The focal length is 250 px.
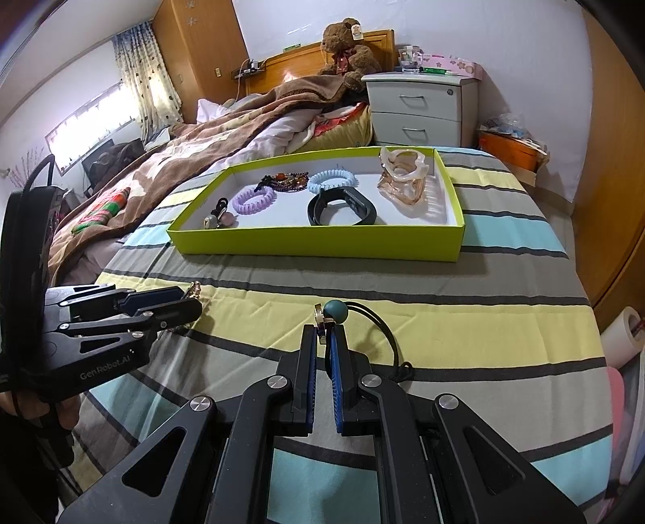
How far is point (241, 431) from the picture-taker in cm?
5.3

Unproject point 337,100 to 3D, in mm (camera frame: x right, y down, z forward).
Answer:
(73, -742, 897)

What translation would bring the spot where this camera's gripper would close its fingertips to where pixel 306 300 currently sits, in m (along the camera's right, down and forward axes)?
(-0.011, -0.016, 0.043)

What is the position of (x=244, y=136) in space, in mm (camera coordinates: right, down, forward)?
(-287, -505, 805)

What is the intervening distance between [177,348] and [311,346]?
0.425 feet

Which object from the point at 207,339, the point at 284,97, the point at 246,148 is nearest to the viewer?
the point at 207,339

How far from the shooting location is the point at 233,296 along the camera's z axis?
18.9 cm

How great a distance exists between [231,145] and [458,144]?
84.1 cm

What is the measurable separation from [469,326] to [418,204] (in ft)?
0.433

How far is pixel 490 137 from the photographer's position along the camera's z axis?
76.7 cm

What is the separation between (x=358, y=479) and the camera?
0.089 m

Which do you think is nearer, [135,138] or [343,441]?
[343,441]

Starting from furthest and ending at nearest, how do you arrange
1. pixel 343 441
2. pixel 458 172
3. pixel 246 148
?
pixel 246 148 > pixel 458 172 > pixel 343 441

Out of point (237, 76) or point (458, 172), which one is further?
point (237, 76)

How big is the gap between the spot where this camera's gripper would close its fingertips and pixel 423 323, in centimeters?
6.3

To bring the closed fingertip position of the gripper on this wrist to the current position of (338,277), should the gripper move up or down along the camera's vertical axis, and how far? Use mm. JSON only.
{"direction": "up", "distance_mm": 32}

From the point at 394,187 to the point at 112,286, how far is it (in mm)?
264

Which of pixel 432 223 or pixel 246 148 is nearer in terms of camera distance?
pixel 432 223

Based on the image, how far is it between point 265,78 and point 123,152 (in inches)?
59.11

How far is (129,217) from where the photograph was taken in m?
0.539

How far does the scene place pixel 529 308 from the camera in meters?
0.124

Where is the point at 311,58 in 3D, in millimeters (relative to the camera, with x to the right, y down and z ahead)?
(-65, -1416, 1201)

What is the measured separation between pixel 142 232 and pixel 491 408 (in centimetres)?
47.2

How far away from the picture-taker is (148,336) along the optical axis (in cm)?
11.7

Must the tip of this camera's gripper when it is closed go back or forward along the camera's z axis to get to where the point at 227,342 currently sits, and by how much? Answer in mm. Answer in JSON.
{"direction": "forward", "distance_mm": 32}

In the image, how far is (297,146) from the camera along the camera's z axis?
77.8 centimetres

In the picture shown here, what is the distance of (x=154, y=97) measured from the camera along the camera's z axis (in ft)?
5.495
